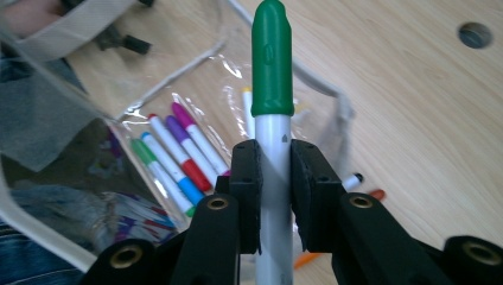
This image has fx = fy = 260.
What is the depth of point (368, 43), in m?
0.393
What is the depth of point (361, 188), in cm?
32.9
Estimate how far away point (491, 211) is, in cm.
31.3
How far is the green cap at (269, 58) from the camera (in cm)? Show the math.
True size ≈ 1.6 cm
Opposite edges: (253, 58), (291, 58)
Size in the image = 291 - 253 = 38 px
Distance from the camera = focal length * true size / size in the image = 260 * 1.6 / 38 = 10.9 cm
